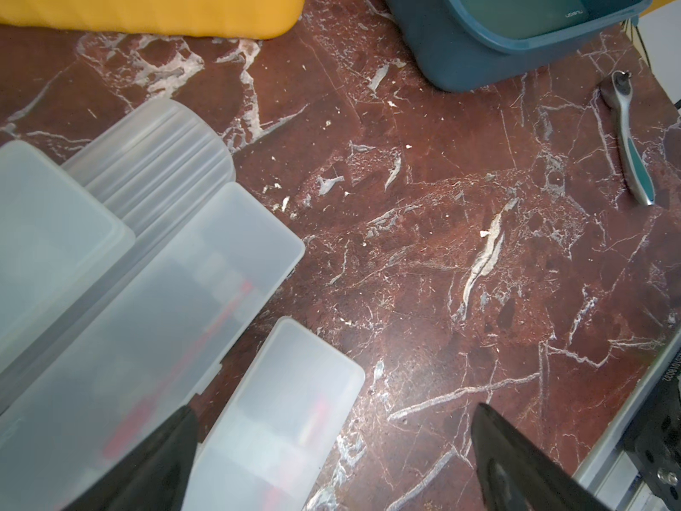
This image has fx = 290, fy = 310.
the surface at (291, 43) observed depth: 246 mm
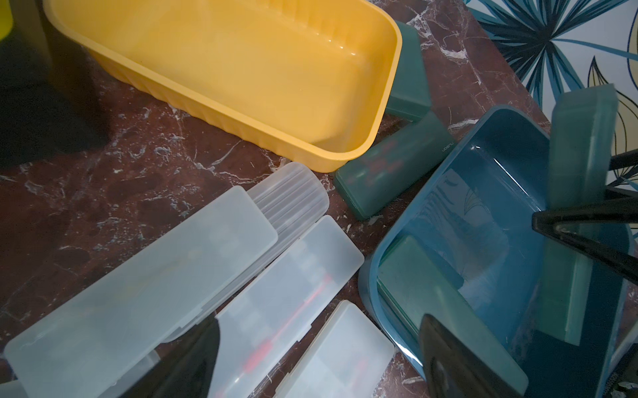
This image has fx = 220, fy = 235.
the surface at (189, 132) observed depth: 278 mm
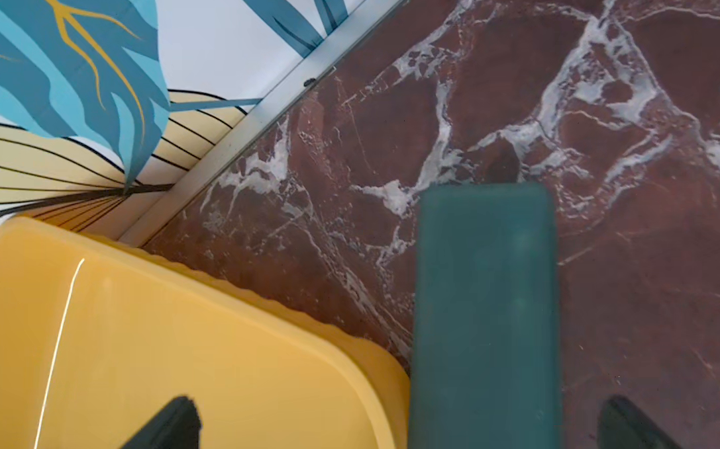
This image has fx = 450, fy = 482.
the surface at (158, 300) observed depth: 360 mm
